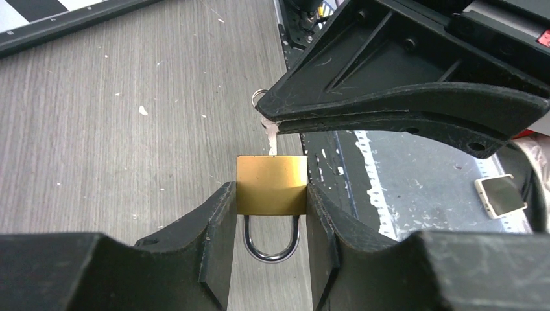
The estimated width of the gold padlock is 3.5 centimeters.
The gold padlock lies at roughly 14.2 centimeters from the camera.
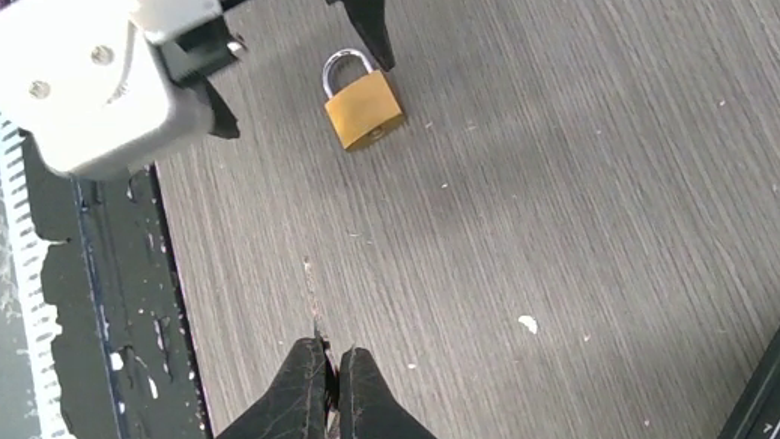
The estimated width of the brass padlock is 3.6 centimeters.
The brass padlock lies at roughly 34.8 centimeters from the camera.
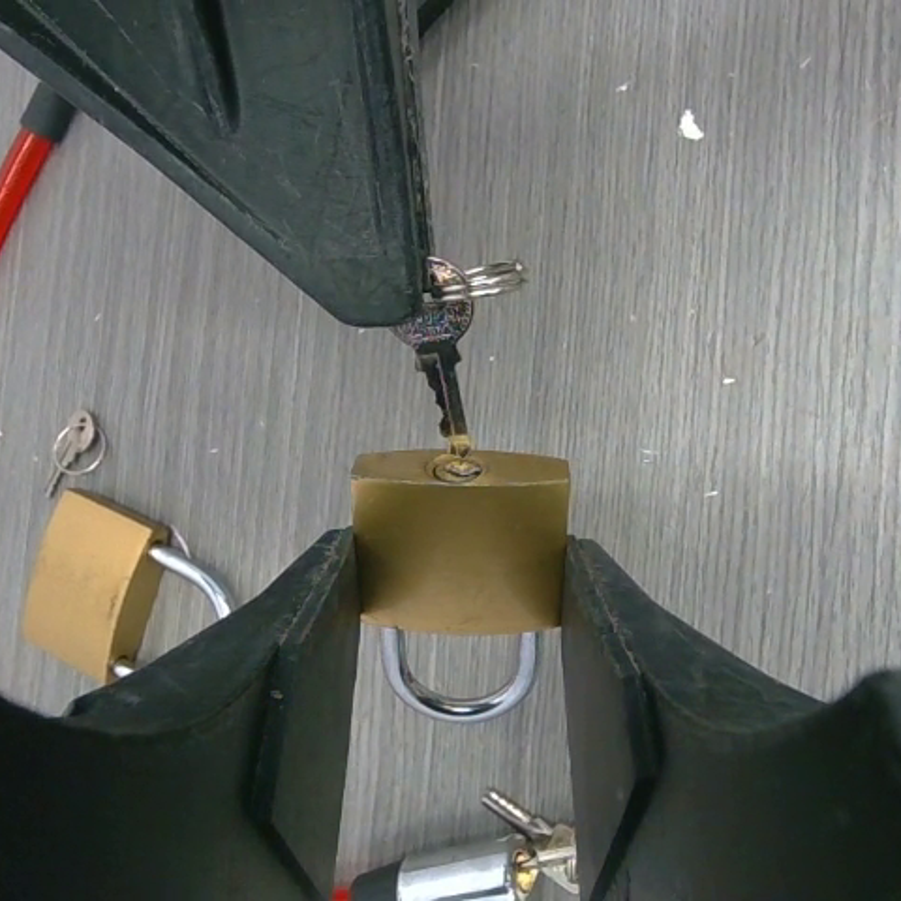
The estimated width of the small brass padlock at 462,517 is 3.6 centimeters.
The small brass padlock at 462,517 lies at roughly 13.3 centimeters from the camera.
